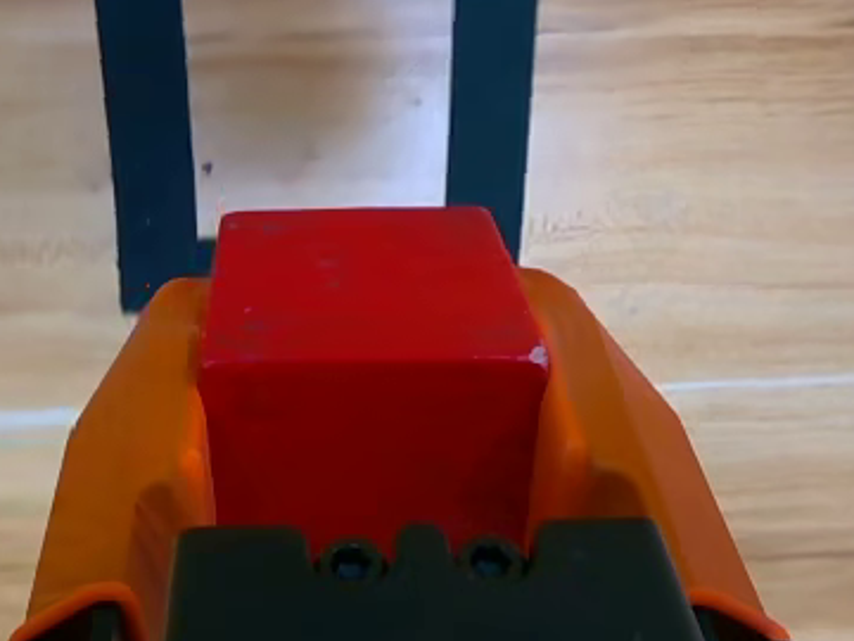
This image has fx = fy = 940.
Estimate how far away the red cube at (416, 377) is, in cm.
11.1
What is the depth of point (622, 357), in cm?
11.7
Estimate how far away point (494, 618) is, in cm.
7.2
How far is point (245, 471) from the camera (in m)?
0.12
